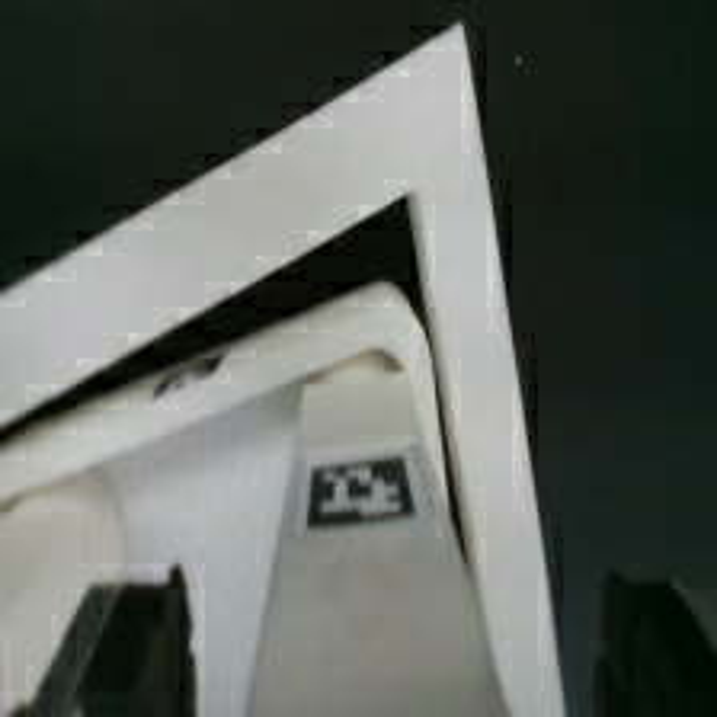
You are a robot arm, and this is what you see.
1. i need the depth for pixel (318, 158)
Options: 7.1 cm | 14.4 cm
14.4 cm
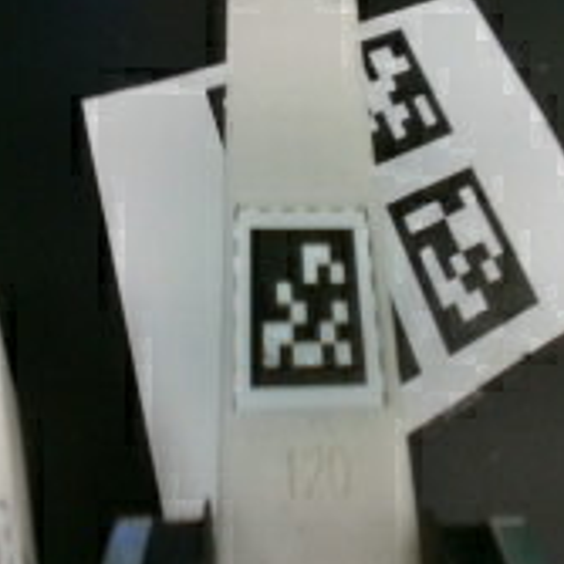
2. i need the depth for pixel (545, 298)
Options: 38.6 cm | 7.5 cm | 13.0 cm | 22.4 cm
22.4 cm
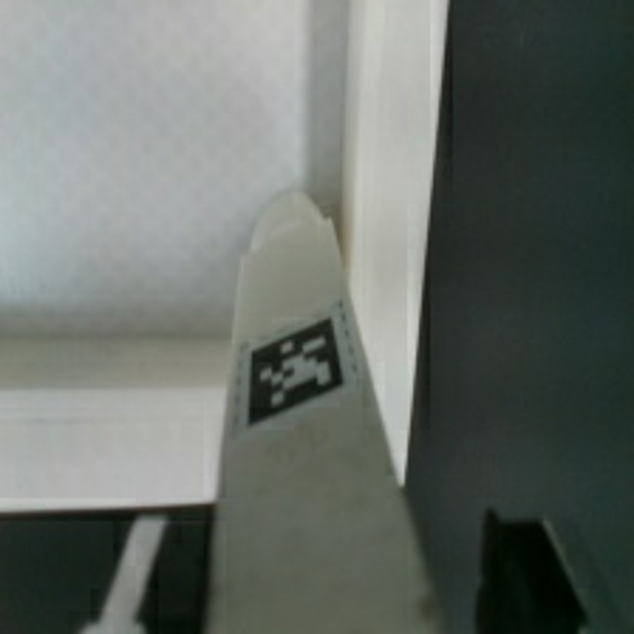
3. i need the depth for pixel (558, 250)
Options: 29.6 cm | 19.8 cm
19.8 cm
